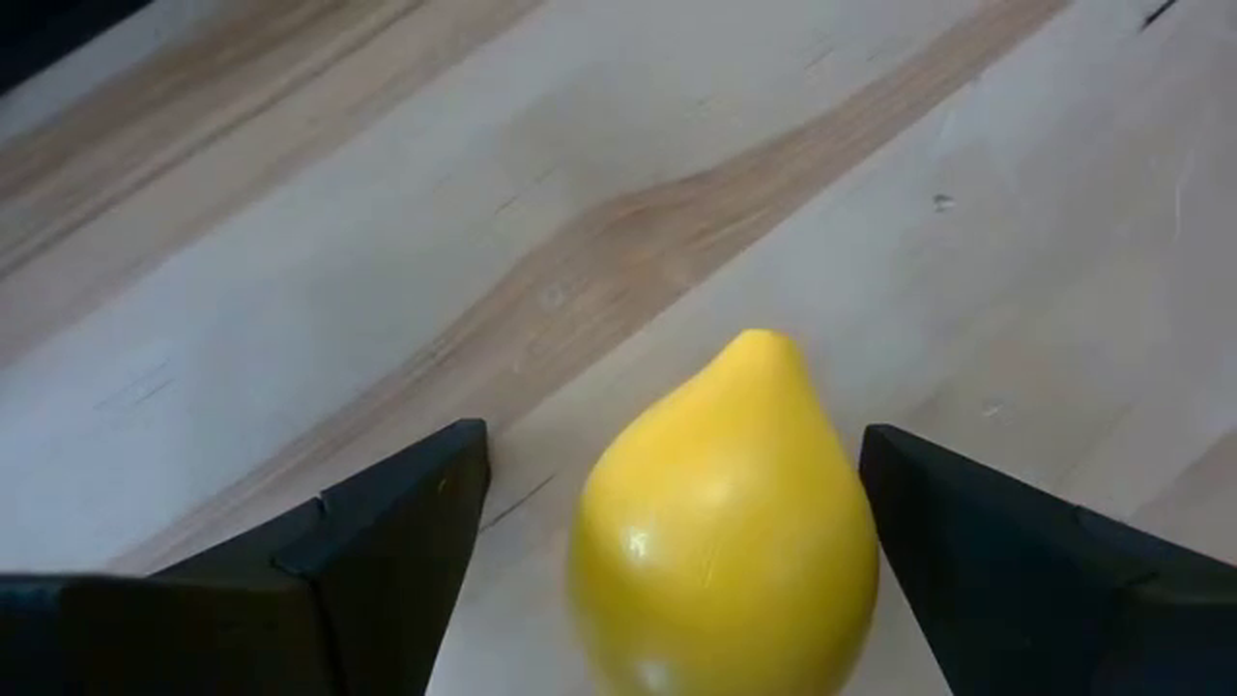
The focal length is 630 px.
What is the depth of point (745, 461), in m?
0.083
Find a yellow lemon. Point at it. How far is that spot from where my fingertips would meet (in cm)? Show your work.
Where the fingertips would meet: at (680, 463), depth ≈ 11.0 cm
Yellow lemon: at (723, 561), depth ≈ 7.9 cm
Ahead = object depth − fingertip depth = 7.9 − 11.0 = -3.1 cm
Right of the fingertips ≈ 0.3 cm
Down from the fingertips ≈ 0.7 cm
Straight-line distance = √(ahead² + right² + down²) = √((-3.1)² + 0.3² + 0.7²) = 3.2 cm
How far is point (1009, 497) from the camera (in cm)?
7.7
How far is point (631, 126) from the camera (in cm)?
11.6
